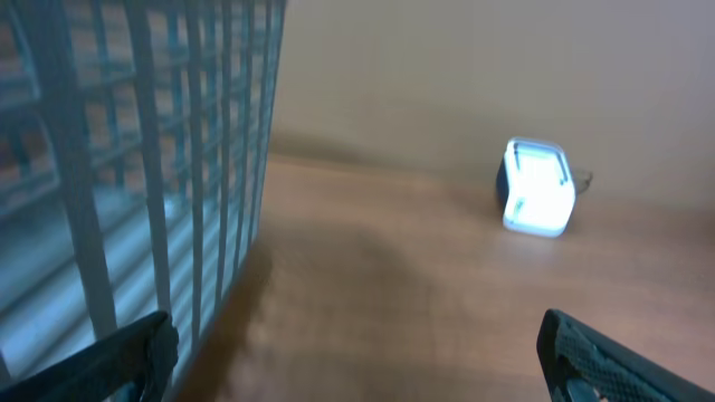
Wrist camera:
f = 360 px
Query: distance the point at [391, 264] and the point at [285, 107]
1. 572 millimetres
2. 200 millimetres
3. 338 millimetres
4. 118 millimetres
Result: 3
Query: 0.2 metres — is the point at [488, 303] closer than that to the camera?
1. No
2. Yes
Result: 1
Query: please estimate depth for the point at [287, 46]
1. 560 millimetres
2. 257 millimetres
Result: 1
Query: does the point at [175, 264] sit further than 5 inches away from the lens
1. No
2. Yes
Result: 2
